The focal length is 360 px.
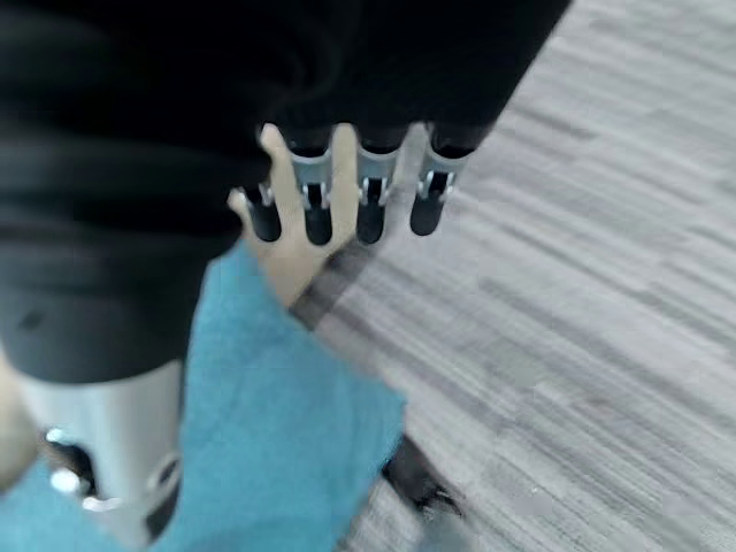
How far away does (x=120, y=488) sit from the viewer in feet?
0.206

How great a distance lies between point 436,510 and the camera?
41.0 centimetres

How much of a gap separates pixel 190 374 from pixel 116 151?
0.744 feet

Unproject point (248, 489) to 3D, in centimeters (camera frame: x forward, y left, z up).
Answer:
(25.6, 7.1, -13.7)

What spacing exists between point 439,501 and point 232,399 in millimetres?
292

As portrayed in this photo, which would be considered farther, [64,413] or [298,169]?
[298,169]

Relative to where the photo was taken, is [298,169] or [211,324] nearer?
[298,169]

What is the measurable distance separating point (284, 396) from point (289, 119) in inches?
9.21

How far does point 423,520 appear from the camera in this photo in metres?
0.405

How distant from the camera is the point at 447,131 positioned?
94 mm

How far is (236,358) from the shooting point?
0.262 metres

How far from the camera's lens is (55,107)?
0.043m

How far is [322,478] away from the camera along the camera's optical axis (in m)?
0.300

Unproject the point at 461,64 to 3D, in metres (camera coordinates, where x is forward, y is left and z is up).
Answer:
(0.068, -0.021, 0.043)

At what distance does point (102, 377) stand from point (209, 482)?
22.3 cm

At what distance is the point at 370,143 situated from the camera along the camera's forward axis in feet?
0.424

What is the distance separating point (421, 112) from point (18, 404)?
275mm

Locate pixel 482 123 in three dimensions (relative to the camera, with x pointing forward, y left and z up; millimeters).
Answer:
(85, -31, 40)

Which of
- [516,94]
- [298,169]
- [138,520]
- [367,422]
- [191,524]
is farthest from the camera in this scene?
[516,94]

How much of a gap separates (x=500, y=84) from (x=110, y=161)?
7.2cm

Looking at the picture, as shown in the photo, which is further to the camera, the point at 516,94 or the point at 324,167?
the point at 516,94

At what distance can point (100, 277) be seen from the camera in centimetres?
5.0

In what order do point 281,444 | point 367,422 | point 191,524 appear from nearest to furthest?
point 191,524 < point 281,444 < point 367,422
